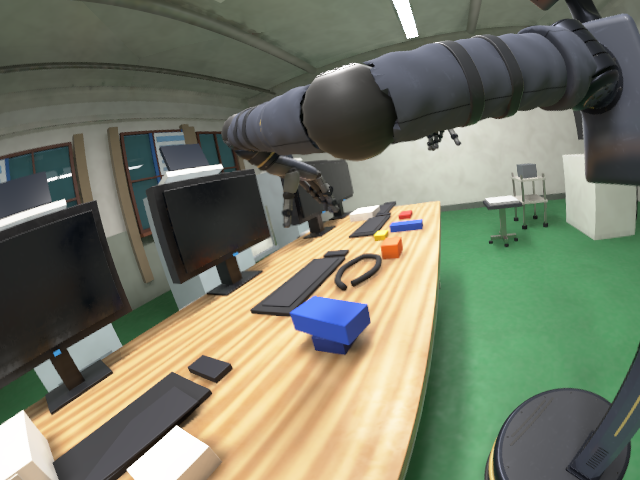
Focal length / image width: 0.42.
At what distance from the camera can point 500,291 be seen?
1810 mm

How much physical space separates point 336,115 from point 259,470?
0.46 metres

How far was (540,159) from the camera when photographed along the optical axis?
383.6 cm

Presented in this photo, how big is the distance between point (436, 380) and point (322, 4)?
4.39 m

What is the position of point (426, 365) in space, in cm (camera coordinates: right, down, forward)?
(20.4, 24.0, 44.7)

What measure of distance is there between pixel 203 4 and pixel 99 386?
372.1cm

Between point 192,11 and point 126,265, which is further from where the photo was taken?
point 126,265

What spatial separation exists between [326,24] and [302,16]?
0.53 m

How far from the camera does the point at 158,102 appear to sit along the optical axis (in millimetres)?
3885

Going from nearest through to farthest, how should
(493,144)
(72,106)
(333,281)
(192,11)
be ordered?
(333,281) < (192,11) < (72,106) < (493,144)

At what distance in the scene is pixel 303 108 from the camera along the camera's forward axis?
221 millimetres

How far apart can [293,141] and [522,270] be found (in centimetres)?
259.8

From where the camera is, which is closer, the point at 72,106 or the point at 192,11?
the point at 192,11

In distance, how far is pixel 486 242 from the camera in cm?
288.0

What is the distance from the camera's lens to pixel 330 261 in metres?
1.14

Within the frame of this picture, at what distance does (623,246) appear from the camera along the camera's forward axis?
1.53m

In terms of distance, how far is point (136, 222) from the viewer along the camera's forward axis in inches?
140.59

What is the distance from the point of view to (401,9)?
2403 mm

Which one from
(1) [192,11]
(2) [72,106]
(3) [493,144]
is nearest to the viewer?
(1) [192,11]

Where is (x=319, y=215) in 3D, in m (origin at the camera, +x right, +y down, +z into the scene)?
(-0.003, -0.169, 1.846)

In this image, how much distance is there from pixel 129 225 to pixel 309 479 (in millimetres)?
4149

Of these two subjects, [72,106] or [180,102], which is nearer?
[72,106]

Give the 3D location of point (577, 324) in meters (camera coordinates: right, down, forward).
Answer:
(1.656, 0.544, 1.092)
